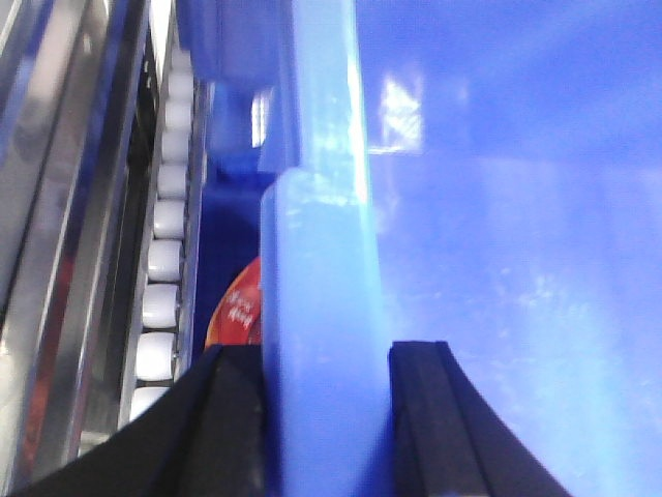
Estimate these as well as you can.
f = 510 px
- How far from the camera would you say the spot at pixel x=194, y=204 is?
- 41.1 cm from the camera.
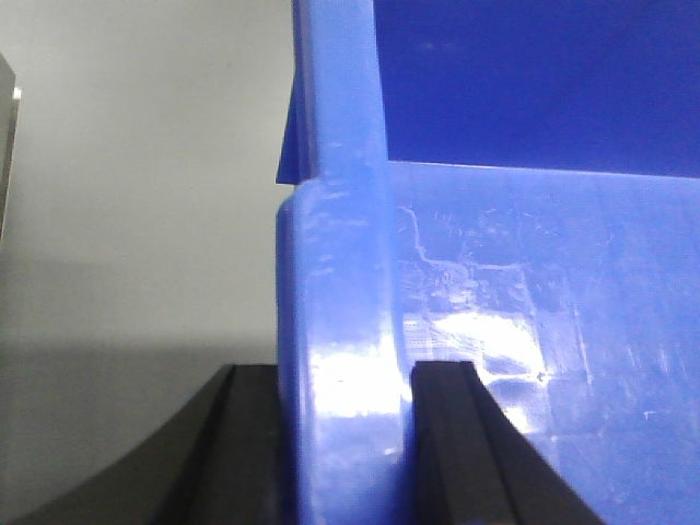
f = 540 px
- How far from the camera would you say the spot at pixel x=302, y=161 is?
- 11.1 cm from the camera.
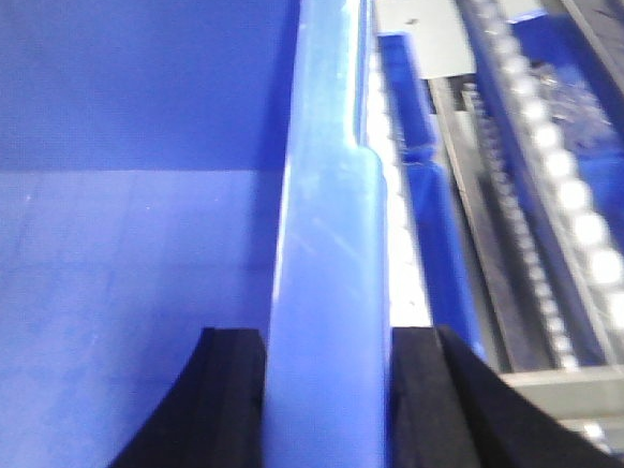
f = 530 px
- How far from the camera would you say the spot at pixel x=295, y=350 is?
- 10.1 cm from the camera.
